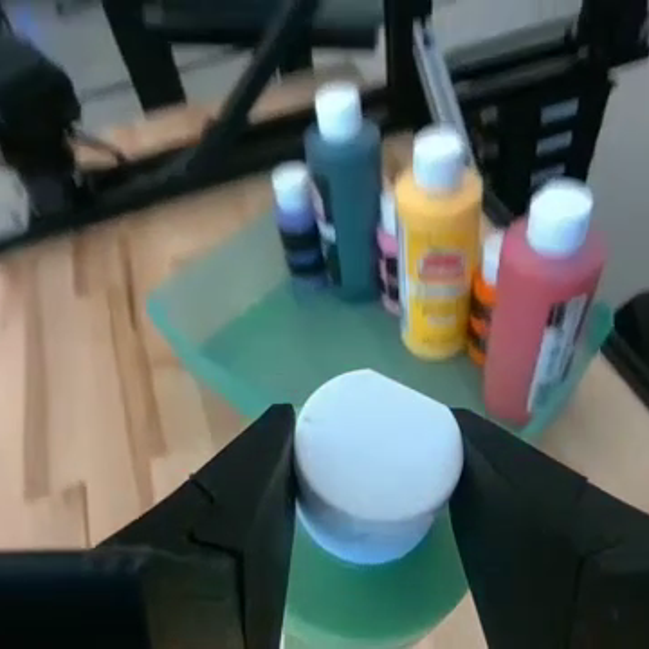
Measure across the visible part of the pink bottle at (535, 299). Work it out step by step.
True size ≈ 4.4 cm
Opposite edges: (499, 288), (585, 315)
Size in pixels = √((585 − 499)² + (315 − 288)²) = 90 px
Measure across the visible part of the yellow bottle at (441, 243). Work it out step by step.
True size ≈ 4.5 cm
Opposite edges: (399, 243), (478, 243)
Size in pixels = 478 − 399 = 79 px
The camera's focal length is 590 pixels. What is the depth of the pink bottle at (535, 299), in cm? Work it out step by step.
Depth = focal length × true size ÷ size in pixels = 590 × 4.4 ÷ 90 = 28.8 cm
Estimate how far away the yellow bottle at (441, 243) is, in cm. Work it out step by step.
Depth = focal length × true size ÷ size in pixels = 590 × 4.5 ÷ 79 = 33.6 cm
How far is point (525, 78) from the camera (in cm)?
61.1
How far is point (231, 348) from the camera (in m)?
0.450
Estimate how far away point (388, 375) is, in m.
0.414
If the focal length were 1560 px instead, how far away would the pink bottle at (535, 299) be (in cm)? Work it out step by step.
Depth = focal length × true size ÷ size in pixels = 1560 × 4.4 ÷ 90 = 76.3 cm
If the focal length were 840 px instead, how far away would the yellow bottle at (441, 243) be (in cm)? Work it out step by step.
Depth = focal length × true size ÷ size in pixels = 840 × 4.5 ÷ 79 = 47.8 cm
